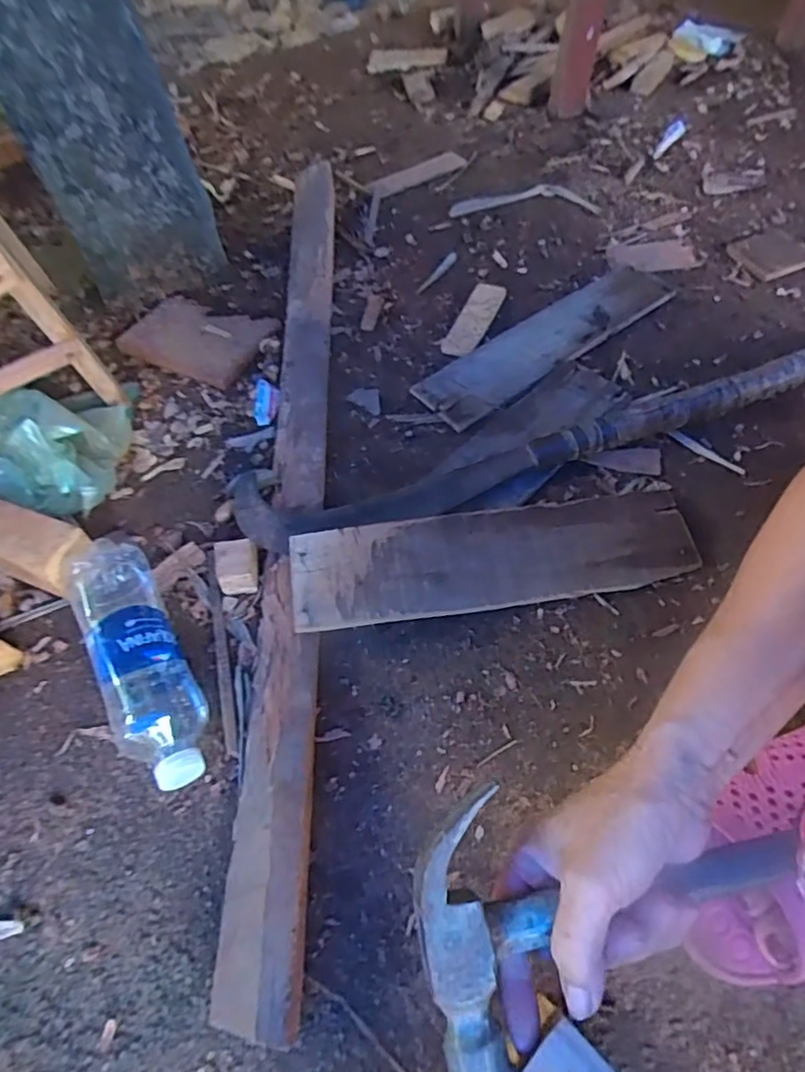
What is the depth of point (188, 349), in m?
0.702
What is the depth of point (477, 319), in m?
0.705
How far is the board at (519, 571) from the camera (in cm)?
50.6
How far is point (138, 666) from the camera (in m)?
0.444
